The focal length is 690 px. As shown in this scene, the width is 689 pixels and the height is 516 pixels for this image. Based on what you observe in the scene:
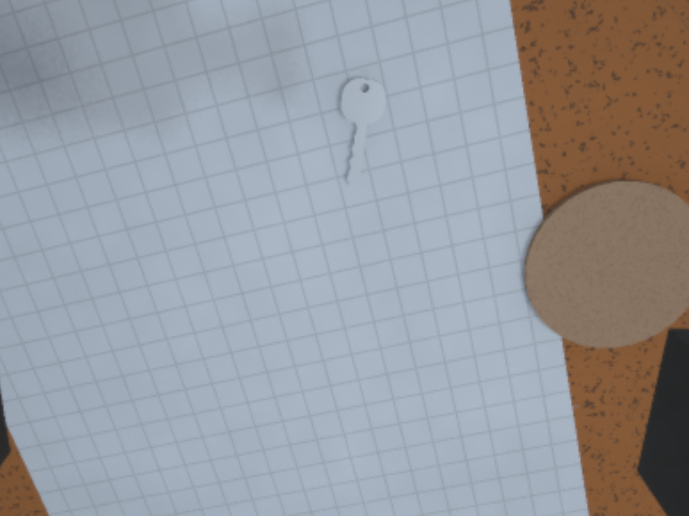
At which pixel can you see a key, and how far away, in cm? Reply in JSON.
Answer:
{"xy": [362, 114], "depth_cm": 33.2}

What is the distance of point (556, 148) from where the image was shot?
341 mm

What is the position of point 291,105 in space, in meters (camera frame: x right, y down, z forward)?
(-0.026, -0.073, 0.335)

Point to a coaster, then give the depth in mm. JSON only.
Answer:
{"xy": [615, 264], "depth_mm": 354}

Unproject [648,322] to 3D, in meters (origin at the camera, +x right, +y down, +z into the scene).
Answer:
(0.157, 0.034, 0.364)

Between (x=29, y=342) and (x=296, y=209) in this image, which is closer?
(x=296, y=209)

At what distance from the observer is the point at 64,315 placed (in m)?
0.371

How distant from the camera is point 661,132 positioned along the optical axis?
33.8cm

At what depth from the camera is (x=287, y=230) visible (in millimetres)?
354

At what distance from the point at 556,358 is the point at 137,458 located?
245 millimetres

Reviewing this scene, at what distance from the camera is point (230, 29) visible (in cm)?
32.4

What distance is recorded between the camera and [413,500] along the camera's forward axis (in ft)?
1.331

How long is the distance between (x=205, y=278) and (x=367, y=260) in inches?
3.39

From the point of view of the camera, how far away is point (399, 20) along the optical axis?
323 millimetres

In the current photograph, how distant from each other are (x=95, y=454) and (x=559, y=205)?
29.5cm

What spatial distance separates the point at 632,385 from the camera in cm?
38.1

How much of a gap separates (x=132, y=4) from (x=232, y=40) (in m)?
0.049
